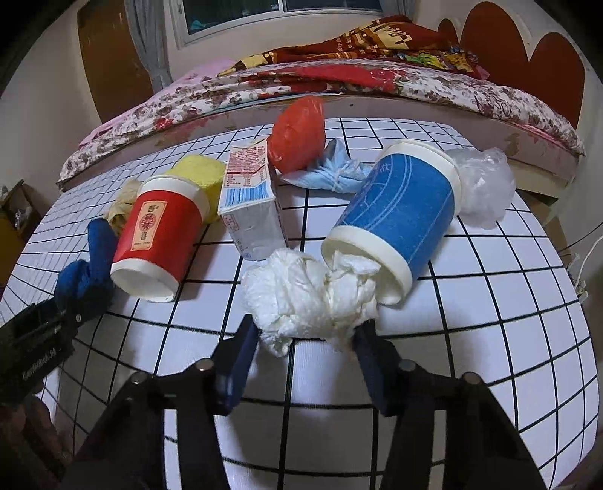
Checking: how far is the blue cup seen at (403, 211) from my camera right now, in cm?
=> 10.3 cm
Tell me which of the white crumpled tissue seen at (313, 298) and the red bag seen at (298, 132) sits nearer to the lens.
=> the white crumpled tissue
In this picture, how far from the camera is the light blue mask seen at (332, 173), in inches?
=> 7.3 in
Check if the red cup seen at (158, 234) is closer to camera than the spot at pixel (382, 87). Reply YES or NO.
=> YES
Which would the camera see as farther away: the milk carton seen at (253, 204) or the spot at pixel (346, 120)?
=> the spot at pixel (346, 120)
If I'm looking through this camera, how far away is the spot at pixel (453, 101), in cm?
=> 31.9 cm
